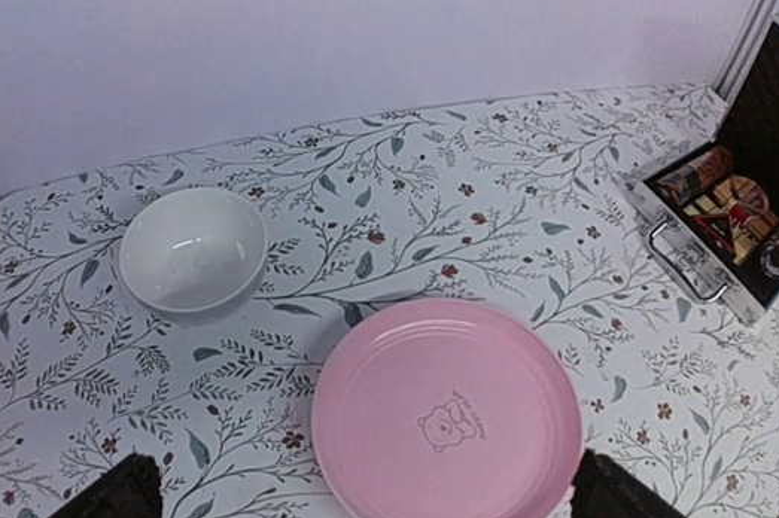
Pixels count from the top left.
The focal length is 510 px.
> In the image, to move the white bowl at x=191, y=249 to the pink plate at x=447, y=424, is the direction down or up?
down
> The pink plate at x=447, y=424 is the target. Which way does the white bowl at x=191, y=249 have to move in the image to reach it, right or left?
right
